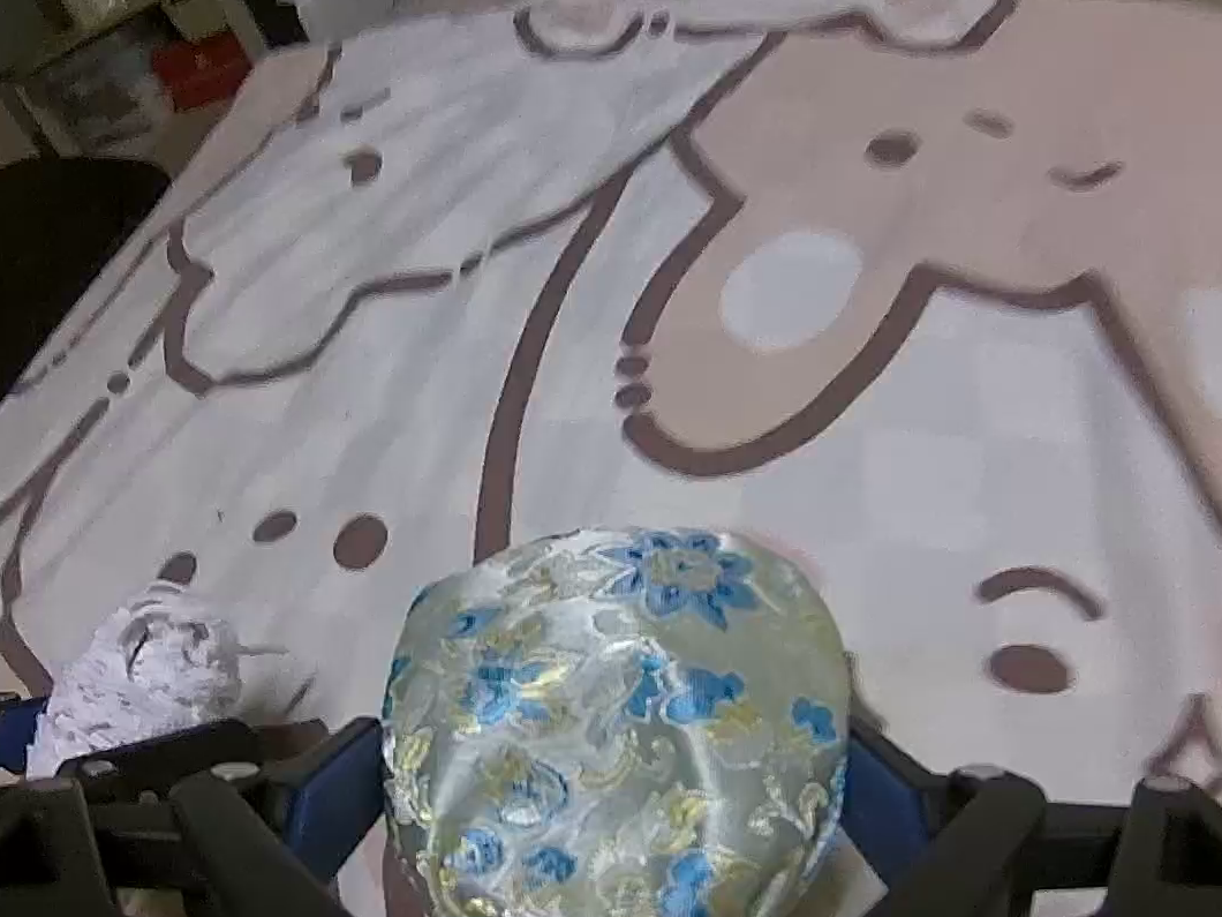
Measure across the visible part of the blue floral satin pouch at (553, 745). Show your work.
Actual span ≈ 6.7 cm
Opposite edges: (384, 745), (845, 745)
Span in the image = 845 − 384 = 461 px
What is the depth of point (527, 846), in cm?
10.4
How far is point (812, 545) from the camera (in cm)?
24.1
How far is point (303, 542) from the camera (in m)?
0.29
